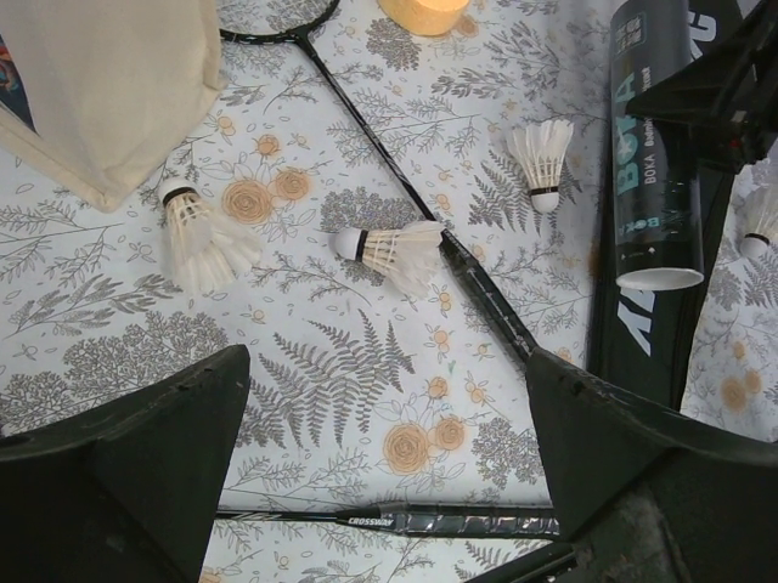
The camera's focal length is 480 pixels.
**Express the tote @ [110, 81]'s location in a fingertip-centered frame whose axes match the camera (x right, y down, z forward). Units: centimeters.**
[-16.7, -14.8, 13.3]

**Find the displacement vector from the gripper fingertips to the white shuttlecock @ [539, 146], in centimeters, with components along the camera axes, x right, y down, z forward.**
[14.4, -16.3, 30.4]

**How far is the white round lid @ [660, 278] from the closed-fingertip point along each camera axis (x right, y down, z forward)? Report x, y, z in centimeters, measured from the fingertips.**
[23.5, -3.4, 25.7]

